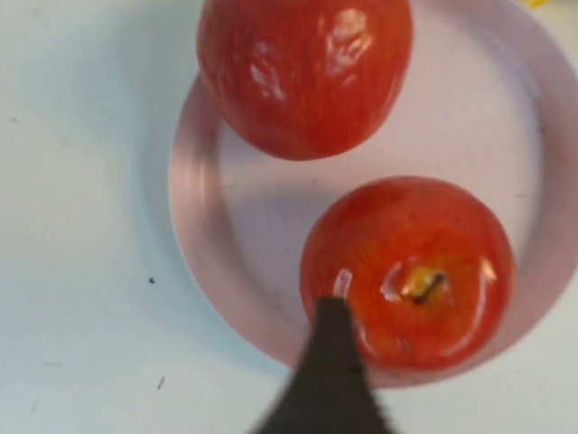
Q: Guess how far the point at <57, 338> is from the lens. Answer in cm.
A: Maybe 27.9 cm.
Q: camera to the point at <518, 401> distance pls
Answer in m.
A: 0.254 m, roughly.
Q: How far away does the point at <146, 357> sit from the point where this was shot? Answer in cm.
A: 27.4 cm.
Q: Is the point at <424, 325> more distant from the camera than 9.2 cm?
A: yes
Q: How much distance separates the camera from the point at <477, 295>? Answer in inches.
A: 7.1 in, roughly.
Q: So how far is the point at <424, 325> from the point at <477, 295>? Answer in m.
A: Straight line: 0.020 m.
